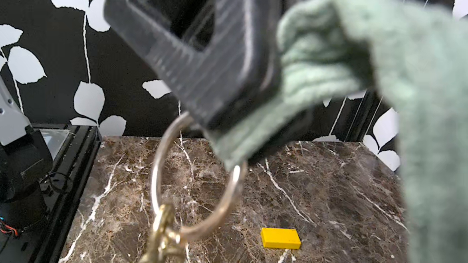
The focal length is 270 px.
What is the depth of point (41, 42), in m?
0.59
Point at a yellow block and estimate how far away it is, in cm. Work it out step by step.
Location: (275, 237)
Opposite edges: (261, 237), (299, 239)
Size in the image = √((299 − 261)² + (239 − 237)²) = 38 px
Physical size ≈ 6.2 cm
Distance from the camera = focal length × physical size ÷ size in the image = 270 × 6.2 ÷ 38 = 44.1 cm
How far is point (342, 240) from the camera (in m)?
0.46
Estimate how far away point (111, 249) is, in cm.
41.1
